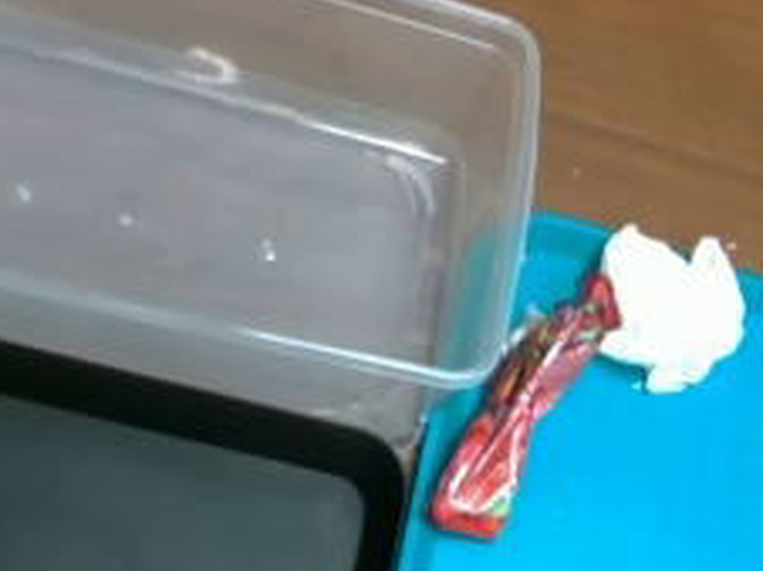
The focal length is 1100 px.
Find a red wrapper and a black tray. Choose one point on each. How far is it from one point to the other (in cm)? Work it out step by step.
Red wrapper: pixel (484, 478), depth ≈ 49.8 cm
Black tray: pixel (25, 562), depth ≈ 45.8 cm
Offset across the image ≈ 19.7 cm
Depth offset = 49.8 − 45.8 = 4.0 cm
Distance = √(offset across the image² + depth offset²) = √(19.7² + 4.0²) = 20.1 cm
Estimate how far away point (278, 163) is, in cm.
55.3
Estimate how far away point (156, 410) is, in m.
0.480
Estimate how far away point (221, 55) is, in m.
0.541
